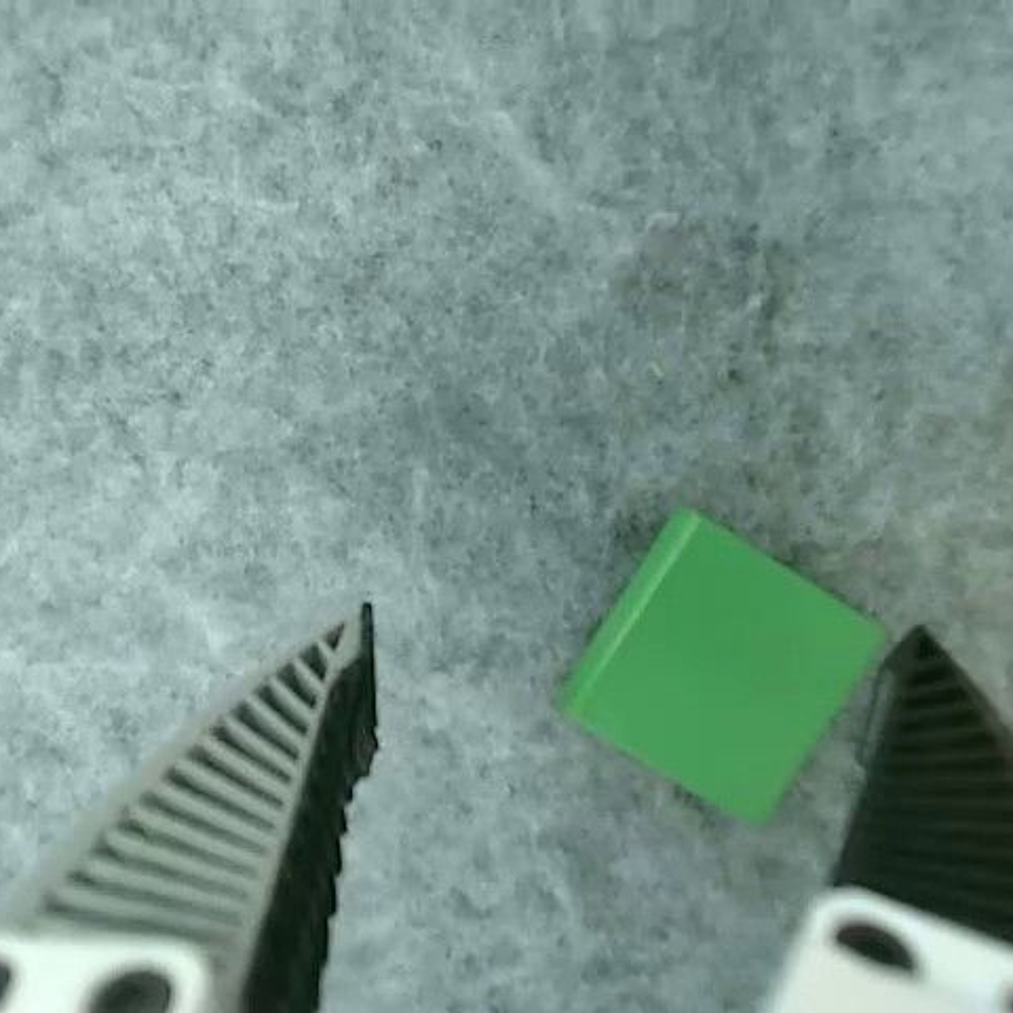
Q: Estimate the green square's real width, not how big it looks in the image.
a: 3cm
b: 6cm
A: a
